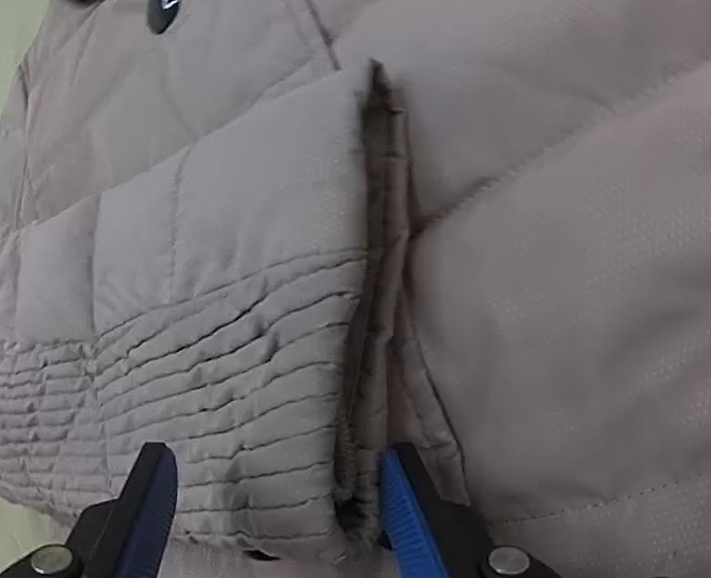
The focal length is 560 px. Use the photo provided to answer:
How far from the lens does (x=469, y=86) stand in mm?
126

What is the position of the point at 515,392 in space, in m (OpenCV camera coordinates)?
(0.035, 0.022, 0.114)

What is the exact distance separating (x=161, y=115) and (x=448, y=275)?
0.479 feet

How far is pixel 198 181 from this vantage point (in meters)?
0.16

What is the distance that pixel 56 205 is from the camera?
258mm

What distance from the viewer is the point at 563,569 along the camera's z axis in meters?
0.10

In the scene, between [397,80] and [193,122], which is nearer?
[397,80]

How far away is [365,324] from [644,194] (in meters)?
0.07

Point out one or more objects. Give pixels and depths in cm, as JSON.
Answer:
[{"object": "cuff", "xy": [371, 319], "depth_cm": 13.0}]

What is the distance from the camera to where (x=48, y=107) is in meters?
0.28

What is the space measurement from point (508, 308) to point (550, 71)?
2.10 inches

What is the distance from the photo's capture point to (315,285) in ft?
0.41

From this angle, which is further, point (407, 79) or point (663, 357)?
point (407, 79)

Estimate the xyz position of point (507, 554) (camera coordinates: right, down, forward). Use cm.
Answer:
(2.6, 4.2, 8.0)

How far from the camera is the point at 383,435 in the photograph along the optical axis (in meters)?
0.13

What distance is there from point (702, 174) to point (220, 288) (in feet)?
0.39

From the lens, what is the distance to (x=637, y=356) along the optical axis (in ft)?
0.32

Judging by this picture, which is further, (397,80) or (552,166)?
(397,80)
